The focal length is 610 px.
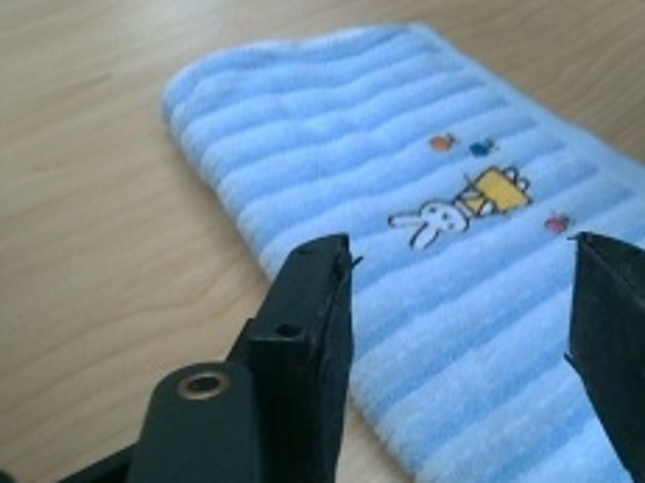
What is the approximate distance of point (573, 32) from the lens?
331 mm

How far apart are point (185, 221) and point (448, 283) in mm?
113

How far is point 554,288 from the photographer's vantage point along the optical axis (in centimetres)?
19.4

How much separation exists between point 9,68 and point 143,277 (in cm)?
17.7

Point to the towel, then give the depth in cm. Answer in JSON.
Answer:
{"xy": [339, 110], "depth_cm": 26.8}

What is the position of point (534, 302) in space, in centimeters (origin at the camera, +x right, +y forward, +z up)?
(6.9, 19.1, -2.0)

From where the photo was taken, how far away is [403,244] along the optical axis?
0.21 metres

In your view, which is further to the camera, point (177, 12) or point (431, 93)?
point (177, 12)

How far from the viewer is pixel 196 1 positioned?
0.38m

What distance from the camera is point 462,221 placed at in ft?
0.71

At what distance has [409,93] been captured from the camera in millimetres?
272

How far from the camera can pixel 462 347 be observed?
0.18 meters

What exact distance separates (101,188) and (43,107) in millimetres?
75

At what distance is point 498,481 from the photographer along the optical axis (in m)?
0.16

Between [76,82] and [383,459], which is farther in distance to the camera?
[76,82]

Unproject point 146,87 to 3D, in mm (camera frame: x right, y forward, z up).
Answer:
(-87, 320, 78)

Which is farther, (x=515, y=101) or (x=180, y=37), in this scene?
(x=180, y=37)

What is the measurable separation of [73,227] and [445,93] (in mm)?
166
